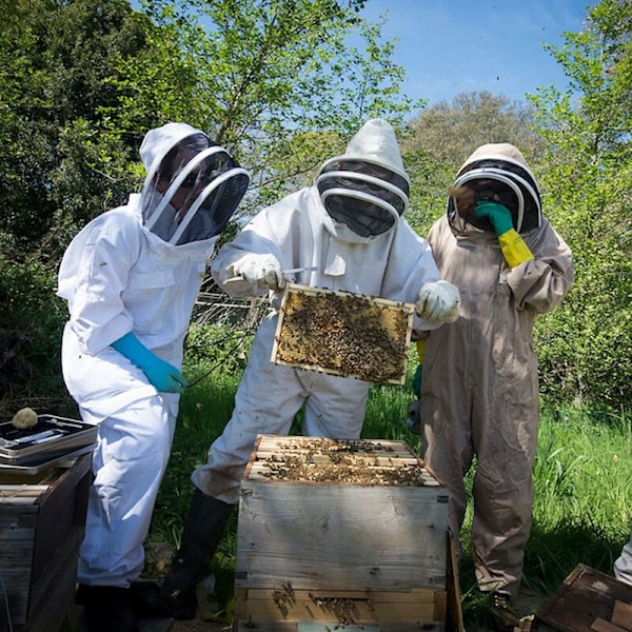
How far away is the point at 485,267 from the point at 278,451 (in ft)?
5.26

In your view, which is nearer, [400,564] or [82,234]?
[400,564]

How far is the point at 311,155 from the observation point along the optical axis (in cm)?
684

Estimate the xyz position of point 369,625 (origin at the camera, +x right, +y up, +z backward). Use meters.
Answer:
(0.19, -1.13, -2.04)

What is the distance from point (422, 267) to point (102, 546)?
2.09 metres

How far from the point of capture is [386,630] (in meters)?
2.04

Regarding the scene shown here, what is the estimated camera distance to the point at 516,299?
121 inches

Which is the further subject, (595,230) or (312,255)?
(595,230)

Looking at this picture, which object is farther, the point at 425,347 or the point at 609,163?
the point at 609,163

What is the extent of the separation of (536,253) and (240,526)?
225 cm

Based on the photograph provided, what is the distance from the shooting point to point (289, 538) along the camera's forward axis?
2.00 meters

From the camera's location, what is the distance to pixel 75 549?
2.24 metres

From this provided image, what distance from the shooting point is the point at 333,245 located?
296 centimetres

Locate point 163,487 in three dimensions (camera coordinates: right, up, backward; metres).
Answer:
(-1.15, -1.30, -4.23)

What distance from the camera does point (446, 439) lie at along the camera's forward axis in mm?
3201

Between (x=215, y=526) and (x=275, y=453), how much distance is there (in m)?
0.86

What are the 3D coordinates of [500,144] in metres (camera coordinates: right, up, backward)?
(1.06, 0.98, -3.21)

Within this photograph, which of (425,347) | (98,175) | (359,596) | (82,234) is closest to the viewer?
(359,596)

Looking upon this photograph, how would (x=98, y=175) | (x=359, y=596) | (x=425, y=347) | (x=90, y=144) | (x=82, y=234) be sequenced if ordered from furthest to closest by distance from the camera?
(x=98, y=175) > (x=90, y=144) > (x=425, y=347) > (x=82, y=234) > (x=359, y=596)

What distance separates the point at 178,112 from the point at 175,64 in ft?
1.59

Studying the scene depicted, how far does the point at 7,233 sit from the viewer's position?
1277 centimetres

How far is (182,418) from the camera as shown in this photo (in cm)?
562

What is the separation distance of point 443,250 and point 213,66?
12.7 ft
